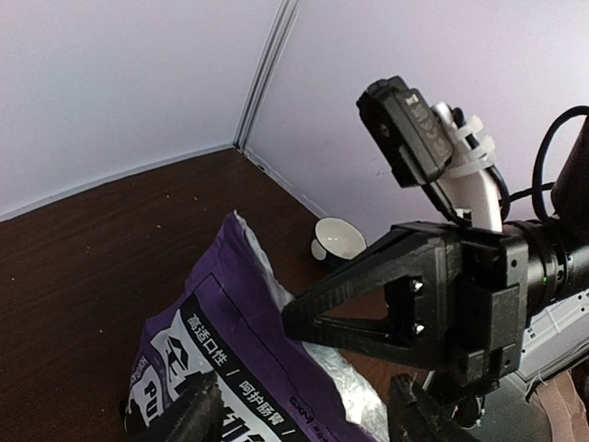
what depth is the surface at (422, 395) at 74 mm.
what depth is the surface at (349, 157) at 689 mm.
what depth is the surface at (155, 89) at 533 mm.
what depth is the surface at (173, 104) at 594 mm.
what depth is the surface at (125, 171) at 590 mm.
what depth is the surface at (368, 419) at 127 mm.
